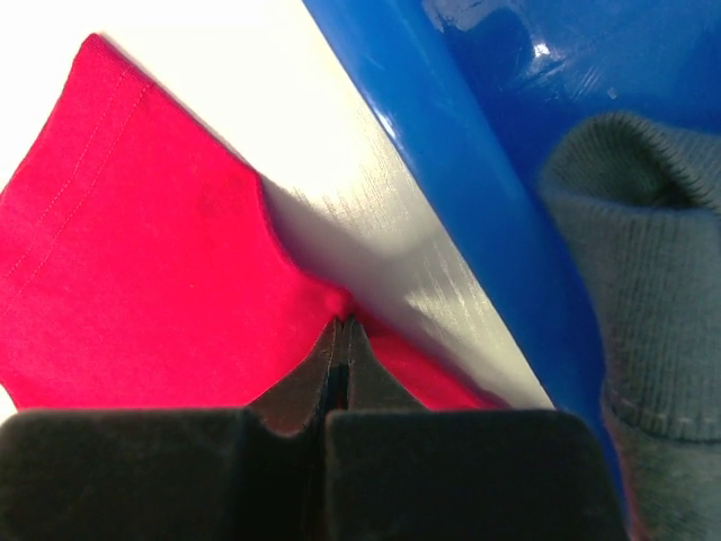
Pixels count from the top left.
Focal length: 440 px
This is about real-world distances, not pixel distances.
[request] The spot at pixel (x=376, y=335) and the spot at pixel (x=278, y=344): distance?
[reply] Around 0.036 meters.
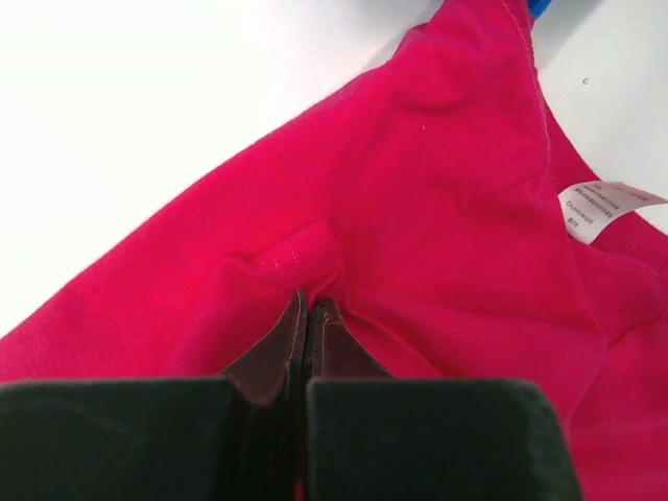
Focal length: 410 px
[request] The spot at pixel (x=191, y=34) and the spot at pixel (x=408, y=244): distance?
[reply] Around 0.124 meters.
